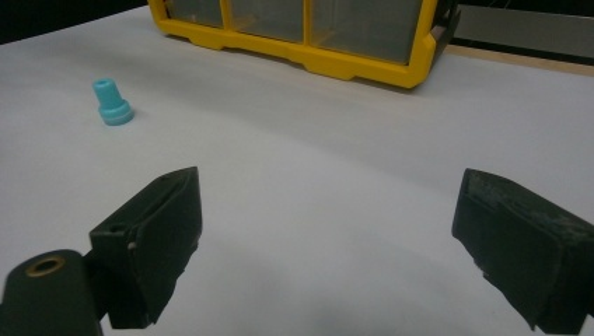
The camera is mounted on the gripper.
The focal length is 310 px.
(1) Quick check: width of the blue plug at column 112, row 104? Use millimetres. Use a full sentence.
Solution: The breadth of the blue plug at column 112, row 104 is about 25 millimetres.
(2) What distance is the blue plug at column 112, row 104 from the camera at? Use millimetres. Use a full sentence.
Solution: The z-distance from the camera to the blue plug at column 112, row 104 is 268 millimetres.
